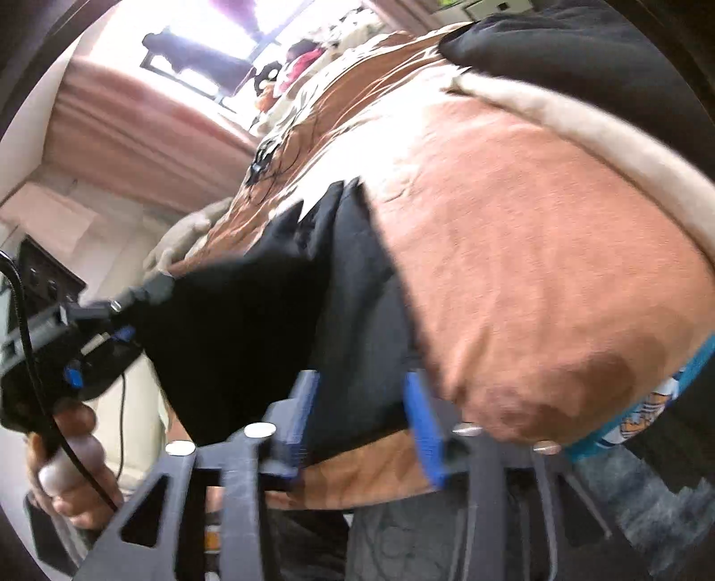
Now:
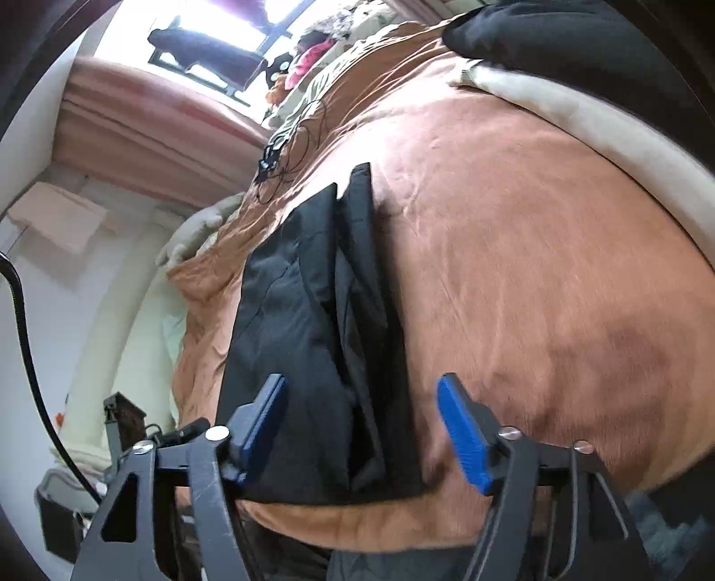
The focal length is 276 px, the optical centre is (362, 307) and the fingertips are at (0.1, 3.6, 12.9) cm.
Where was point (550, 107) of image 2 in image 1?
[530, 107]
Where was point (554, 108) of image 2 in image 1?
[532, 108]
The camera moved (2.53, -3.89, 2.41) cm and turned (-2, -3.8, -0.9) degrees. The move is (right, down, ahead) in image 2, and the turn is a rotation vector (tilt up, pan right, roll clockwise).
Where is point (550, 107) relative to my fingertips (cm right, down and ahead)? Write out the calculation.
Match in image 1: (530, 107)
Lens distortion: too large to triangulate
Depth ≈ 11.9 cm
Right of the camera ≈ 13.2 cm
Down from the camera ≈ -14.0 cm
From the fingertips = (right, down, depth) − fingertips = (13.2, -14.0, 11.9) − (0.1, 3.6, 12.9) = (13.1, -17.6, -1.0) cm
Between the fingers? no
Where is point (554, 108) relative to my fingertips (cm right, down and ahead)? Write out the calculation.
Match in image 1: (532, 108)
Lens distortion: too large to triangulate
Depth ≈ 11.6 cm
Right of the camera ≈ 13.2 cm
Down from the camera ≈ -13.7 cm
From the fingertips = (right, down, depth) − fingertips = (13.2, -13.7, 11.6) − (0.1, 3.6, 12.9) = (13.1, -17.3, -1.3) cm
Between the fingers? no
